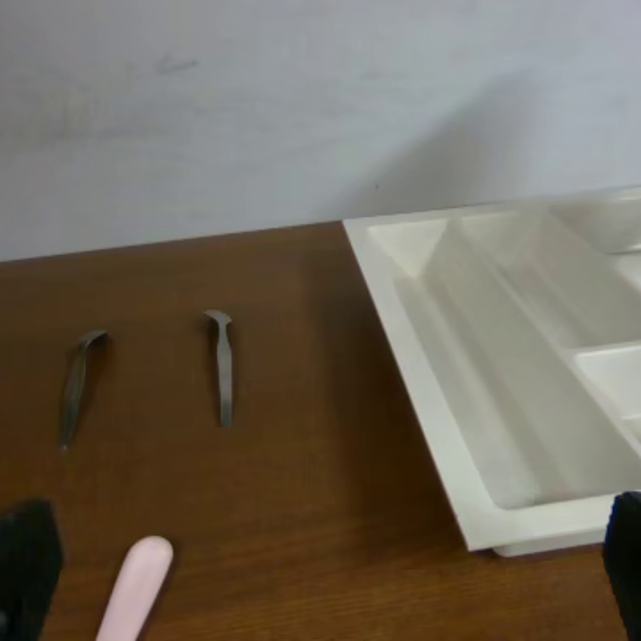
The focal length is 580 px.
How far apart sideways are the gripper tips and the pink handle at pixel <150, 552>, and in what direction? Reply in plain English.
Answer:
Measured left/right from the fingertips, the pink handle at pixel <150, 552> sits 9.0cm to the left.
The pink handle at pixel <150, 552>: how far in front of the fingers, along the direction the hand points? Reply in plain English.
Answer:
To be level with the pink handle at pixel <150, 552>, the gripper must still advance 13.0cm.
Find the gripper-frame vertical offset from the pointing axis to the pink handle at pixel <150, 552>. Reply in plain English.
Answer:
For the arm to point straight at the pink handle at pixel <150, 552>, its up/down shift in the gripper's frame is 15.0cm down.
